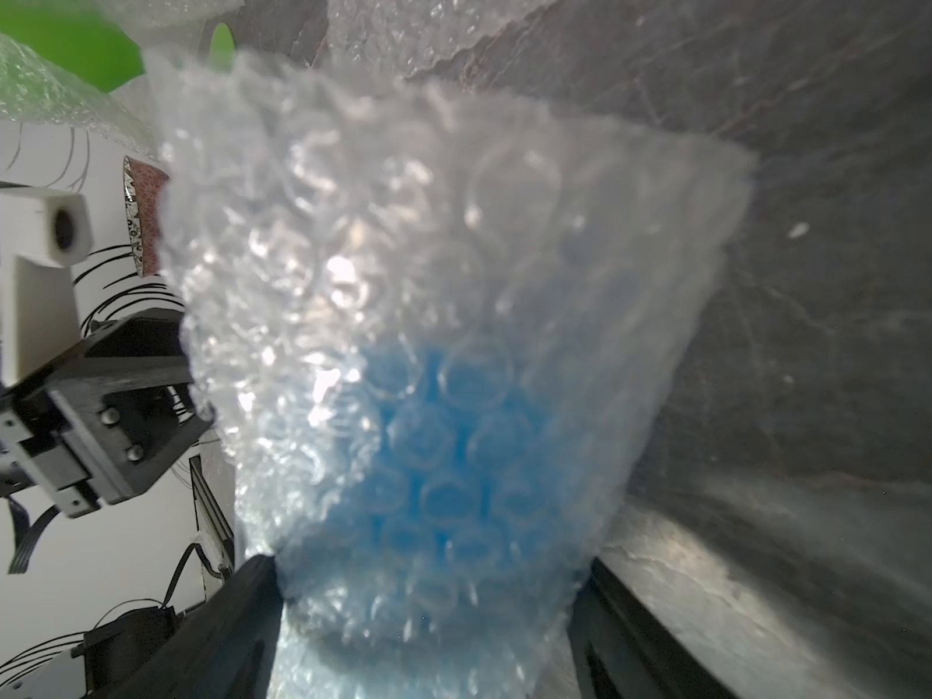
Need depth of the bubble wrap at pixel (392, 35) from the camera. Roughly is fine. ~15 cm
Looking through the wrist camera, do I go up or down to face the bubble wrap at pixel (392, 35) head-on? Up
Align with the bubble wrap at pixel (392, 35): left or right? Left
